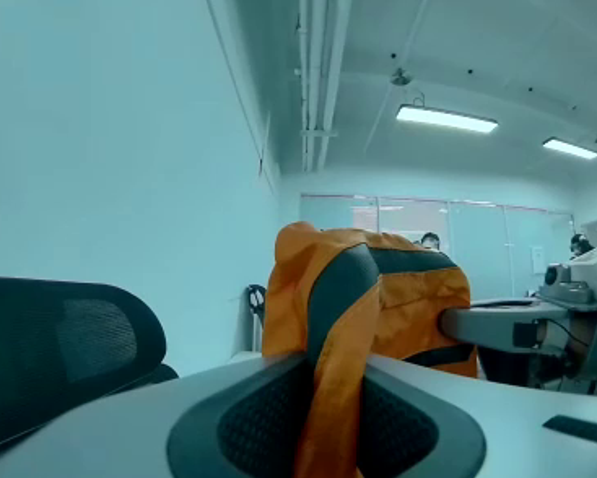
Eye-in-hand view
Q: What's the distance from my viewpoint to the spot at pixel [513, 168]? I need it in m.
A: 3.44 meters.
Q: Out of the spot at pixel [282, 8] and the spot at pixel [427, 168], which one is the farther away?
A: The farther one is the spot at pixel [427, 168].
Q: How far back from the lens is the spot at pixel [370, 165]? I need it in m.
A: The spot at pixel [370, 165] sits about 3.52 meters away.
